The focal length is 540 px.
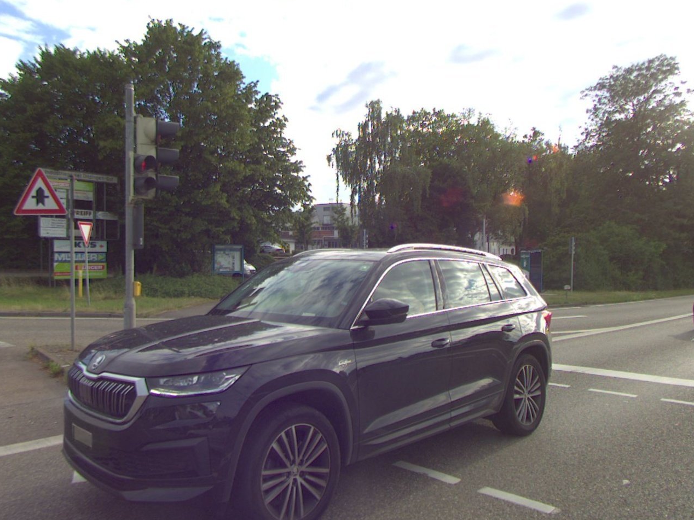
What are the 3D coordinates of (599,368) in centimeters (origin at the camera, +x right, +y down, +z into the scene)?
(358, 149, 818)

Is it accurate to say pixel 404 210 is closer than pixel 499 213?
Yes

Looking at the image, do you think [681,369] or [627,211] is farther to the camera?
[627,211]

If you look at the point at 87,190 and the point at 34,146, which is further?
the point at 34,146

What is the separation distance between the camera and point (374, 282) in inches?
146

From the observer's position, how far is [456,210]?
47344mm

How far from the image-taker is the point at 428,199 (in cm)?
4748

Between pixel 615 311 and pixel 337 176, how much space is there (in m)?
27.9

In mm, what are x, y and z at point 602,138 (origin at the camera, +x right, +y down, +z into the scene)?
(20080, -9303, 45784)

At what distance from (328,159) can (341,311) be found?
135ft

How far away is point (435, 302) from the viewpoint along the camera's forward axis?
14.3 feet

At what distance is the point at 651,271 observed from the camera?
39.3 meters

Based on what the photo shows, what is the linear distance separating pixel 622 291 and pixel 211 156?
71.0ft

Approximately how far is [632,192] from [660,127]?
6.64m

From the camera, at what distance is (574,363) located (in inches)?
336

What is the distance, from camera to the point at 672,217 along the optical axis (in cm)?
4272

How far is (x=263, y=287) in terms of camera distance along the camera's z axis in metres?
4.68

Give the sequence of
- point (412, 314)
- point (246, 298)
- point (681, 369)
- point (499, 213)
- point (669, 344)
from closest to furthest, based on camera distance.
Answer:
point (412, 314)
point (246, 298)
point (681, 369)
point (669, 344)
point (499, 213)

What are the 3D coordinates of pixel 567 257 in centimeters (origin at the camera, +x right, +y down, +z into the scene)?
(1305, -14, 3418)

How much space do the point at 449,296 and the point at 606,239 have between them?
1539 inches

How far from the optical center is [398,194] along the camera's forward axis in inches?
1667

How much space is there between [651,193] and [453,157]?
1505 centimetres

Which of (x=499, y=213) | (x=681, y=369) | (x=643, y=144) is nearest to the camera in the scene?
(x=681, y=369)
